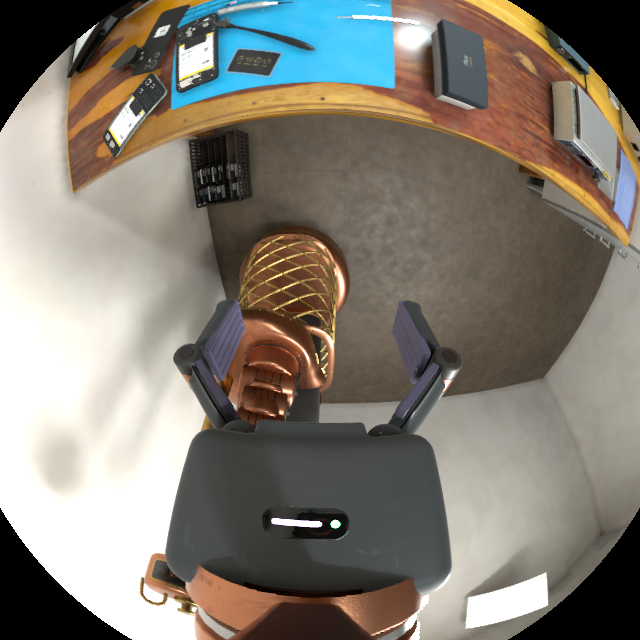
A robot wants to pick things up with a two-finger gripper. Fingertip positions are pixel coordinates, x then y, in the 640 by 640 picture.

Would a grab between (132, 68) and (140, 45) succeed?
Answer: Yes

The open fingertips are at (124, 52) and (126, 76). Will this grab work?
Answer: Yes

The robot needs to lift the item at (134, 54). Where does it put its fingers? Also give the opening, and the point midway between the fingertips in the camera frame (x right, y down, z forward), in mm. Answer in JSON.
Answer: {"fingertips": [[117, 76], [146, 41]], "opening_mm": 87, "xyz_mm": [-344, -475, 78]}

